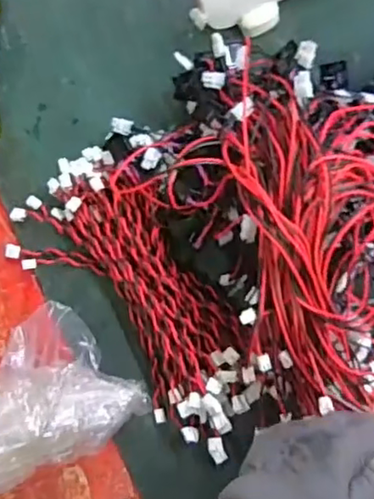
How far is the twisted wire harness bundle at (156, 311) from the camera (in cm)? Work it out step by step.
Edges: (9, 211), (227, 453)
True span ≈ 33.3 cm
Span in the image = √((227 − 9)² + (453 − 211)²) = 326 px
Focal length ≈ 610 px
Distance from the camera = focal length × true span / span in the image = 610 × 33.3 / 326 = 62.3 cm
